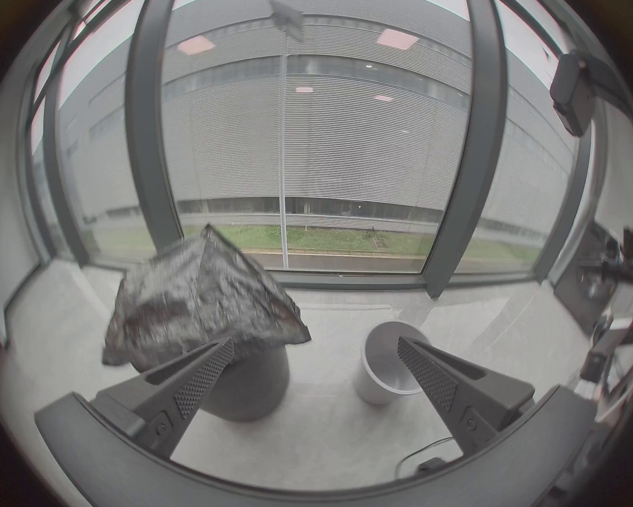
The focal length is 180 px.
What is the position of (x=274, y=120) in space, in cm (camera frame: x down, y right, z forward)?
(-51.8, -16.3, 57.2)

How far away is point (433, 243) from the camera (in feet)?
2.850

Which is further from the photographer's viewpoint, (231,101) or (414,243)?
(414,243)

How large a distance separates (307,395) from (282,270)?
631 millimetres

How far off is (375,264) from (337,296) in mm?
277

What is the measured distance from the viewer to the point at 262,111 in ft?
1.808

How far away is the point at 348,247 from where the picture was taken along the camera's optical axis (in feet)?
2.909

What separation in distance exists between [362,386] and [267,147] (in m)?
0.911

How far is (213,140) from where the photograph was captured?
597 millimetres

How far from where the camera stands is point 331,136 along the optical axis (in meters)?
0.609

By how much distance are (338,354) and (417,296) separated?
0.570m

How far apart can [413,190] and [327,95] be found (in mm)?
542

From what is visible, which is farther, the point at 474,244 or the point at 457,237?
the point at 474,244

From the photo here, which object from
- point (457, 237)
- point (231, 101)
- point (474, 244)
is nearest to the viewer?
point (231, 101)

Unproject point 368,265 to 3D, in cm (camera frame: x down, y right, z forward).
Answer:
(6.6, 29.0, 95.2)

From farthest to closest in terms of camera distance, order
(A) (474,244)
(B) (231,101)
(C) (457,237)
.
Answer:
(A) (474,244)
(C) (457,237)
(B) (231,101)

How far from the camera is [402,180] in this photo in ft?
2.287

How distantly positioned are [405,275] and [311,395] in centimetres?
80.8

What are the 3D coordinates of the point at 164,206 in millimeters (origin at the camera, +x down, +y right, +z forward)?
(-230, -755, 681)

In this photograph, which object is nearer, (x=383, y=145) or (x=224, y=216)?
(x=383, y=145)

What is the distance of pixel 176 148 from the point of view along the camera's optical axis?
0.595 m

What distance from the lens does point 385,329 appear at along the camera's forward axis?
0.501 m

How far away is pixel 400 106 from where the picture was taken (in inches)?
20.89
